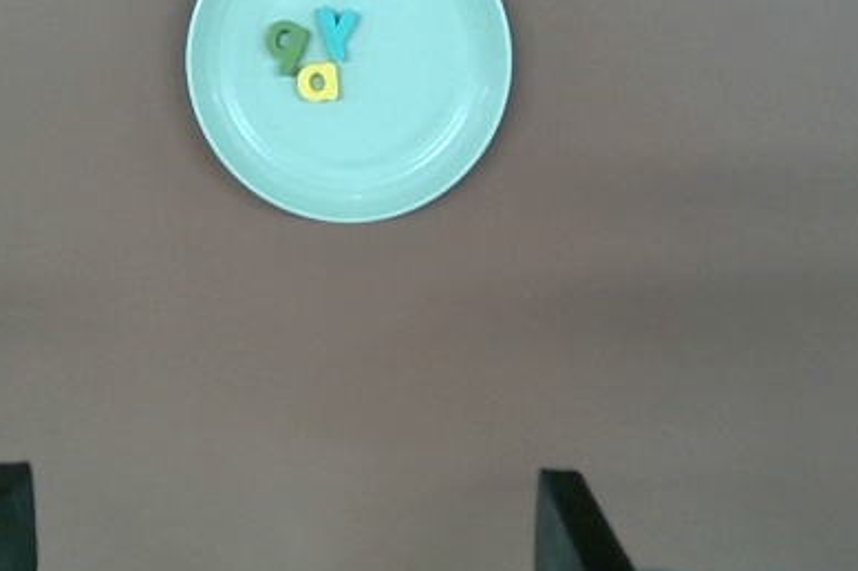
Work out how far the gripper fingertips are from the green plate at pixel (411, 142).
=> Around 402 mm, I'd say.
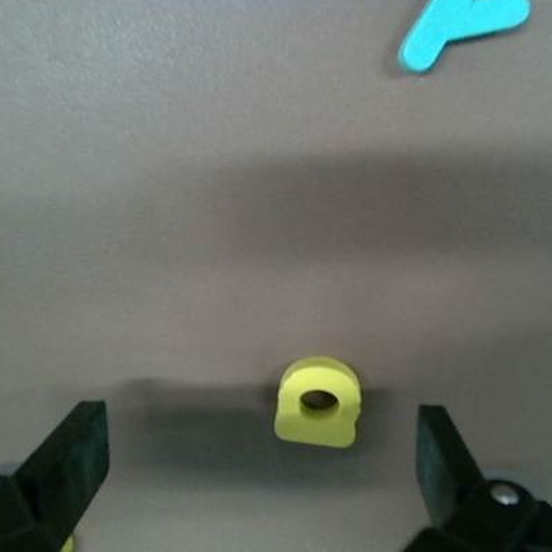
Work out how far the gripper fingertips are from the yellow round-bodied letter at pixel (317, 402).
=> Around 16 mm, I'd say.
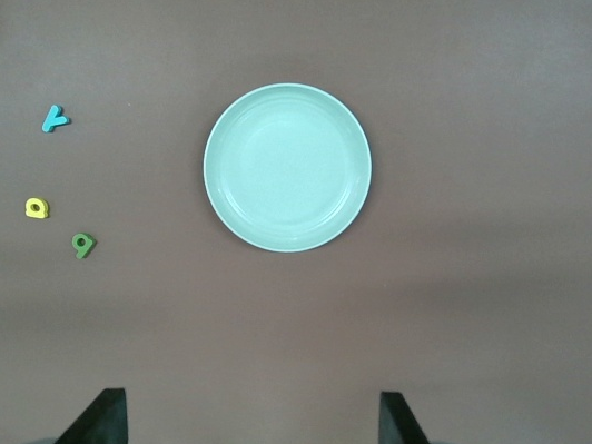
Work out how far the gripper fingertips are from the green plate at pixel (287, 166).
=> Around 398 mm, I'd say.
